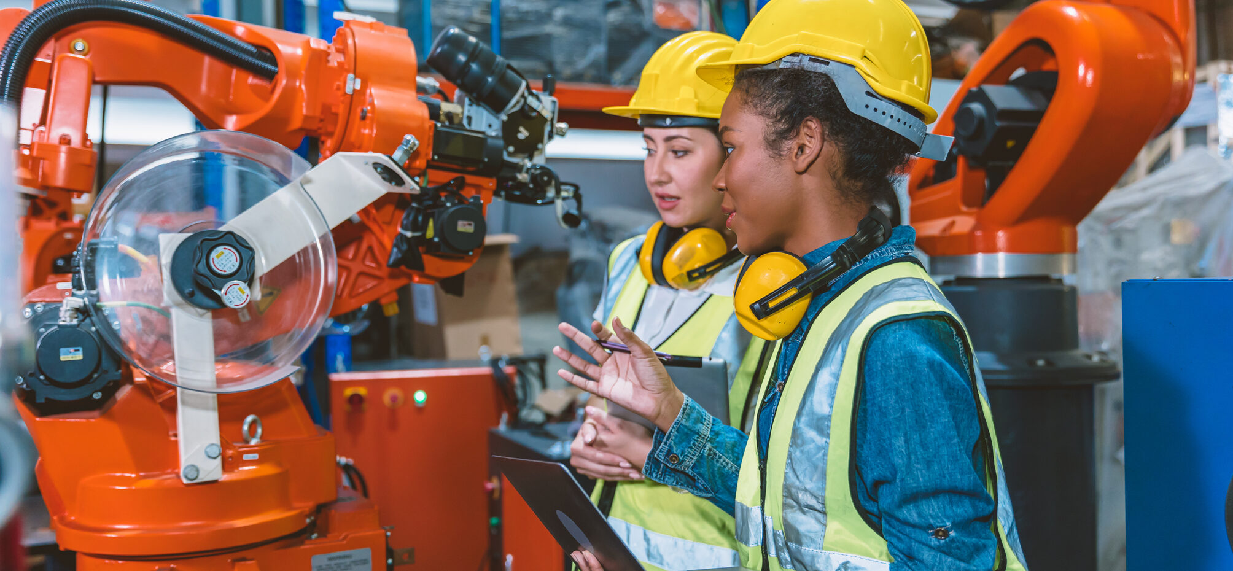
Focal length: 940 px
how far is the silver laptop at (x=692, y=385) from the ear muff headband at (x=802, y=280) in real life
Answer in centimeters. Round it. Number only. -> 34
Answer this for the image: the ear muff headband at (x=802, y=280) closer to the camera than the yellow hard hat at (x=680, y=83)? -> yes
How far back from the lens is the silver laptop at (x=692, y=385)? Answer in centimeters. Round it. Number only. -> 119
